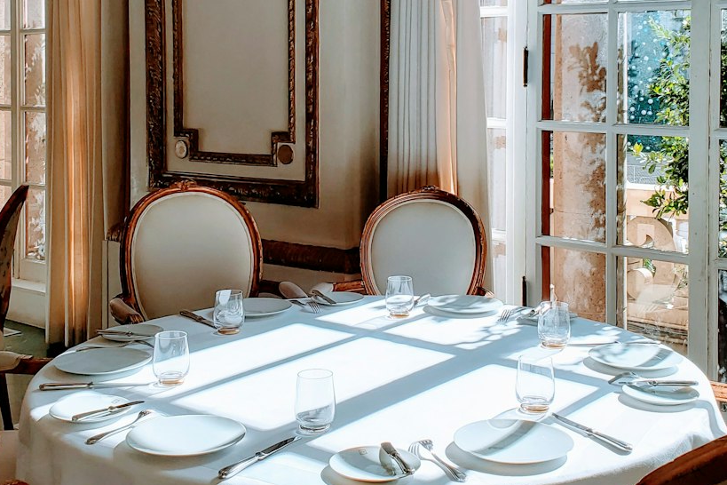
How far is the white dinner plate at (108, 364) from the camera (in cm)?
169.7
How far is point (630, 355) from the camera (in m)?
1.74
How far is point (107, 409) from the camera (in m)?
1.46
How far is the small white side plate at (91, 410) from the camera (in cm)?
149.1
